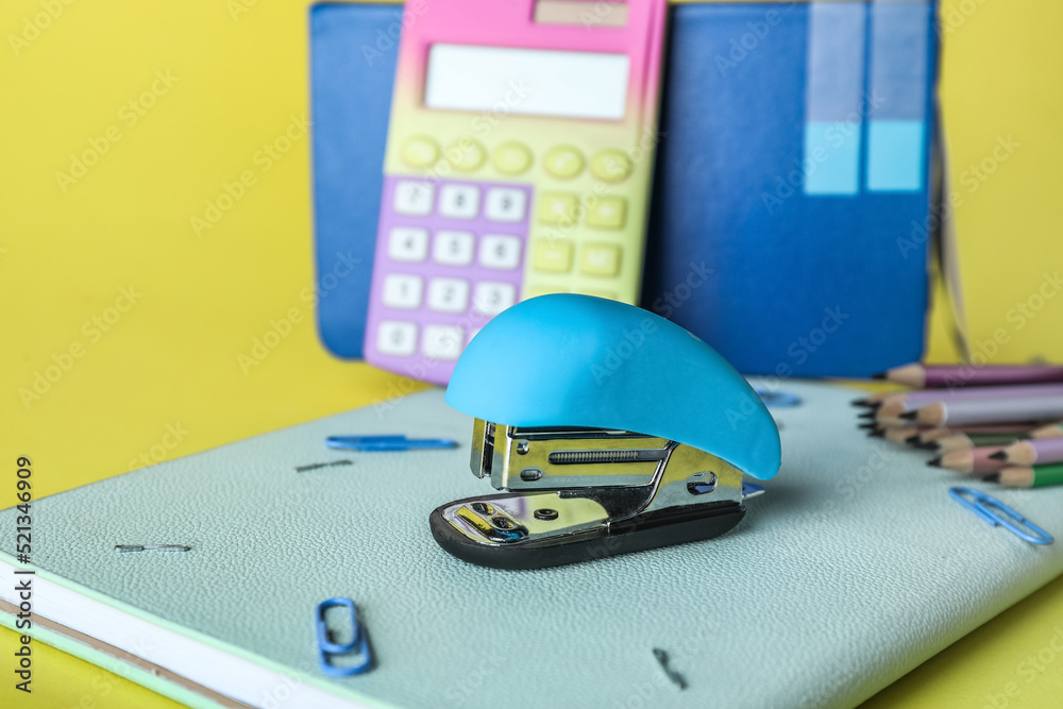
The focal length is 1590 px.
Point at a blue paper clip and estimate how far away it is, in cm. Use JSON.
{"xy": [387, 442], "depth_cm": 34.4}
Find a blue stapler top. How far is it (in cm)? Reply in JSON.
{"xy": [612, 380], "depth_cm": 27.5}
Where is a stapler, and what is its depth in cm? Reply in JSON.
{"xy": [599, 437], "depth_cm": 28.8}
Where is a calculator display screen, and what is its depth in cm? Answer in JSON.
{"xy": [526, 82], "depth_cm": 42.3}
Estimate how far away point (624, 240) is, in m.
0.413
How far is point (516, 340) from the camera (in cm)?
27.9
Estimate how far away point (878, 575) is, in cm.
28.4
